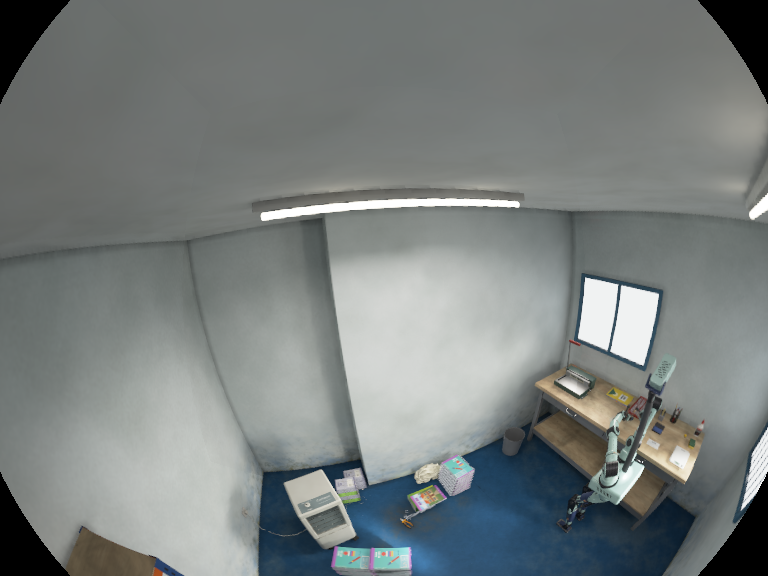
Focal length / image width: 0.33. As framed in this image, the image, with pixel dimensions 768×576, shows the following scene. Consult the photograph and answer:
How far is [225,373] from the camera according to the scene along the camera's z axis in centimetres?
193.4

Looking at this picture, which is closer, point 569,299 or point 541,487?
point 541,487

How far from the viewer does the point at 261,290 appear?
1915 millimetres

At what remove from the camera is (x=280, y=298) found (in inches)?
77.57

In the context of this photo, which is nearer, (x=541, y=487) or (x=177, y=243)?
(x=177, y=243)

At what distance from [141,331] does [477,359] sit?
8.218ft

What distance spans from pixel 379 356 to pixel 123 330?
1681mm

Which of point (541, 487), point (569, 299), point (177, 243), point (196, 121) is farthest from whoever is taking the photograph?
point (569, 299)

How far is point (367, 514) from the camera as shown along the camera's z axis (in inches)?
68.79

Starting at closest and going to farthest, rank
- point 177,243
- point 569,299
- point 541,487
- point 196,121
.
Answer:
1. point 196,121
2. point 177,243
3. point 541,487
4. point 569,299

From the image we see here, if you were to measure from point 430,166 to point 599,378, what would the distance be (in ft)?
9.484

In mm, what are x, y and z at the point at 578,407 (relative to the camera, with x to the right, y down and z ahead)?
(1771, 1088, 1685)

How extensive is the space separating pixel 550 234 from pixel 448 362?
159.6cm

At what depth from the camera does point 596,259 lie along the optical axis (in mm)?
1976

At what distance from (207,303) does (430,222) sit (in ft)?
6.252

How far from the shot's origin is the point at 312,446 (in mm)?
2302

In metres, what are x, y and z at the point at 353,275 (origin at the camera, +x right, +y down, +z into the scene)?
(-0.202, -0.083, 1.688)

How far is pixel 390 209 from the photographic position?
1672 mm

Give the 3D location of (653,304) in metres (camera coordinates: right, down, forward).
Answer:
(2.380, 0.146, 1.361)

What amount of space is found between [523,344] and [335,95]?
2.620 m

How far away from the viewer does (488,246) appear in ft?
6.354

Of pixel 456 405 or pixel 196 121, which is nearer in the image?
pixel 196 121

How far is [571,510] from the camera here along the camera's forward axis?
109.4 centimetres
